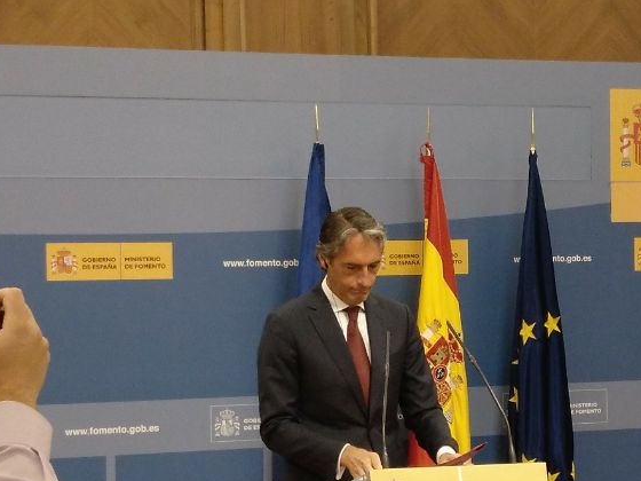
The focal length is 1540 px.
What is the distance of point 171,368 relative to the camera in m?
5.49

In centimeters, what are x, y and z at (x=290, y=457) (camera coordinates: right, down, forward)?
(-8, 59, 421)

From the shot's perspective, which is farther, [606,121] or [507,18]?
[507,18]

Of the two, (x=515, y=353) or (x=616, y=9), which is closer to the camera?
(x=515, y=353)

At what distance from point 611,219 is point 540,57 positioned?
54.9 inches

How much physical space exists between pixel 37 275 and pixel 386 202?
1.29 metres

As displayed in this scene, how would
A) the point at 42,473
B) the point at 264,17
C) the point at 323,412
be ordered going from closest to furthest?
1. the point at 42,473
2. the point at 323,412
3. the point at 264,17

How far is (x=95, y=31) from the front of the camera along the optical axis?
6679mm

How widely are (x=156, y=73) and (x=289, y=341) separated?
1.55 meters

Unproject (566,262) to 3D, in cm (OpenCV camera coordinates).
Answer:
(94, 8, 589)

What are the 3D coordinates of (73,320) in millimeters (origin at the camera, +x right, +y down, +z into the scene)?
(-856, 279, 5431)

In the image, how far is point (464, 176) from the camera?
5.82m

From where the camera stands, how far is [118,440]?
5.42 meters

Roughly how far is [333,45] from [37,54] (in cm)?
168

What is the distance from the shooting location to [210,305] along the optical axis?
5.55 m

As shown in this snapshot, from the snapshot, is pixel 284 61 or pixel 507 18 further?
pixel 507 18

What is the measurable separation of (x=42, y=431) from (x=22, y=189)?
155 inches

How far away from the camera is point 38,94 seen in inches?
214

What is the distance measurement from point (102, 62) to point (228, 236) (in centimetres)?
75

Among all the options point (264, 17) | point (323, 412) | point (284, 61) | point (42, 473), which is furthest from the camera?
point (264, 17)

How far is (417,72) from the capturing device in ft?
19.1

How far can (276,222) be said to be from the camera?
5622mm

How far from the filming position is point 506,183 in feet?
19.2
